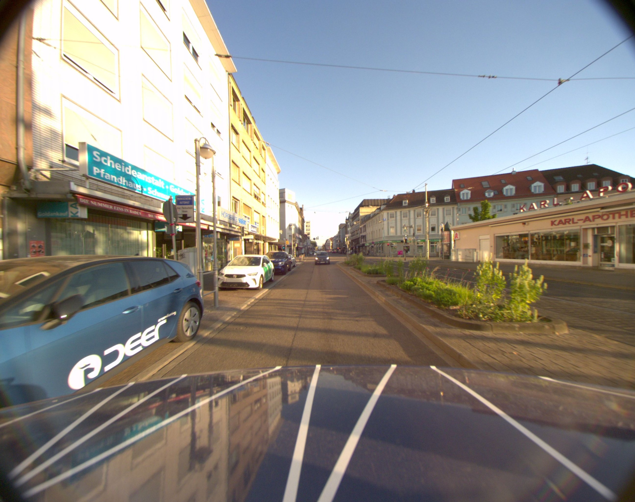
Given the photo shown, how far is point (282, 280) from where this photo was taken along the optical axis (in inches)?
523

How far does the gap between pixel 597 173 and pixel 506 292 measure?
62006mm

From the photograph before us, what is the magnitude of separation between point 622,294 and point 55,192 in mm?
16877

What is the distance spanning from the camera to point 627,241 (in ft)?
93.4

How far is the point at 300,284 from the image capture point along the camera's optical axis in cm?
1115

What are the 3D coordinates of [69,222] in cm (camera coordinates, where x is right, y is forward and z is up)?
(-637, 570, 79)

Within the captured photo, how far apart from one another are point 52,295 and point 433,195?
59196mm

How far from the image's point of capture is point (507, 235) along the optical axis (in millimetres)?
19000

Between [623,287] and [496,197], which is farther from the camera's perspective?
[496,197]

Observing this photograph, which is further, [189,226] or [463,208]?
[463,208]

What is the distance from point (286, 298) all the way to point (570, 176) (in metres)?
63.0

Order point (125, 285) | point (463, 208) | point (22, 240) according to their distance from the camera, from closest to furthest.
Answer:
point (125, 285) < point (22, 240) < point (463, 208)

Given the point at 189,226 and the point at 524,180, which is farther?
the point at 524,180

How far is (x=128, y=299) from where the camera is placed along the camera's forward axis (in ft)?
9.33

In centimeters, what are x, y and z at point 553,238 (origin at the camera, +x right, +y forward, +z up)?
(1979, 1882, 122)

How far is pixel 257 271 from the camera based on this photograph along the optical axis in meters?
9.24

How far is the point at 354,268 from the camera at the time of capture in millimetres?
16702

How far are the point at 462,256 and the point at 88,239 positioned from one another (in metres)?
28.6

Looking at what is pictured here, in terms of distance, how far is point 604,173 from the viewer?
4104 centimetres

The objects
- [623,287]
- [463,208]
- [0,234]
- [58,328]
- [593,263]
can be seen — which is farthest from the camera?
[463,208]

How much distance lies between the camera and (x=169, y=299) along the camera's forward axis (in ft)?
11.6

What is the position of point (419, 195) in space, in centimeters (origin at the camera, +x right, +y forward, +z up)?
(2403, 5313, 1368)

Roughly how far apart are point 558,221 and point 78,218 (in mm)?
23803
